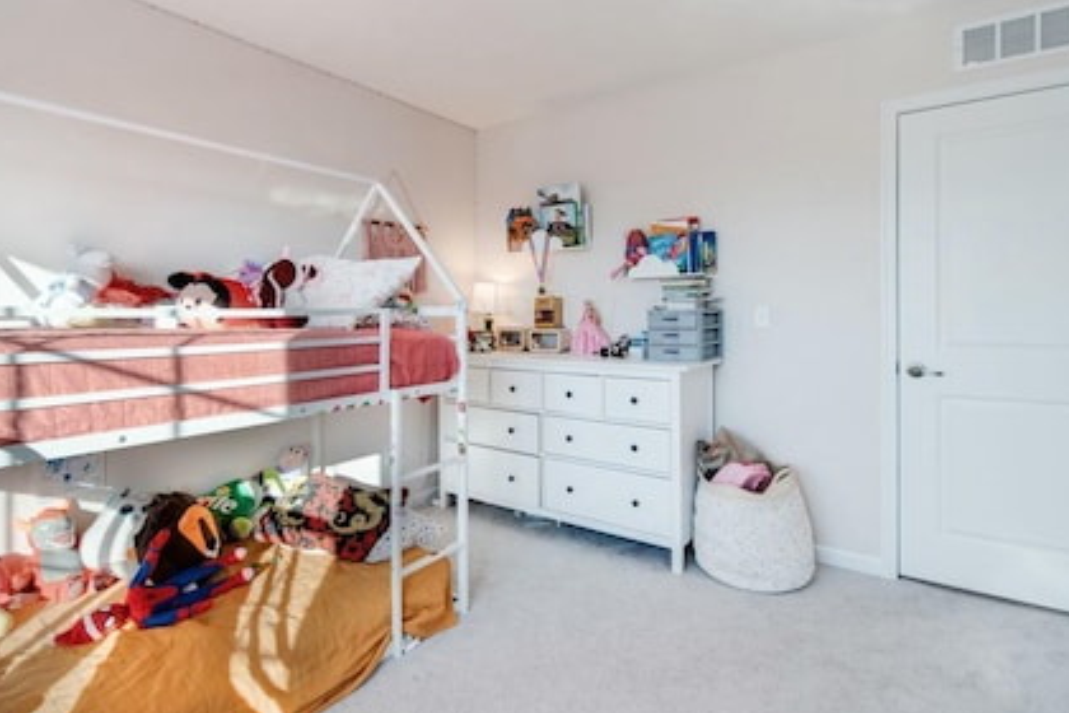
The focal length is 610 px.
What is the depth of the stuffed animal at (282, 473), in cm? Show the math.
Edges: (287, 446), (287, 502)
True size ≈ 25.3 cm
Apparent size = 502 - 446 = 56 px
Depth = focal length * true size / apparent size = 610 * 25.3 / 56 = 275.6 cm
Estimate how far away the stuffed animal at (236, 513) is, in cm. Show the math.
Edges: (201, 497), (264, 497)
True size ≈ 26.4 cm
Apparent size = 264 - 201 = 63 px
Depth = focal length * true size / apparent size = 610 * 26.4 / 63 = 255.6 cm
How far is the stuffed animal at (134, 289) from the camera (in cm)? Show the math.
Edges: (97, 288), (174, 298)
True size ≈ 26.5 cm
Apparent size = sqrt((174 - 97)^2 + (298 - 288)^2) = 78 px
Depth = focal length * true size / apparent size = 610 * 26.5 / 78 = 207.2 cm
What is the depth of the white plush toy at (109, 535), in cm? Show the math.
Edges: (126, 491), (110, 576)
True size ≈ 29.6 cm
Apparent size = sqrt((126 - 110)^2 + (576 - 491)^2) = 86 px
Depth = focal length * true size / apparent size = 610 * 29.6 / 86 = 210.0 cm
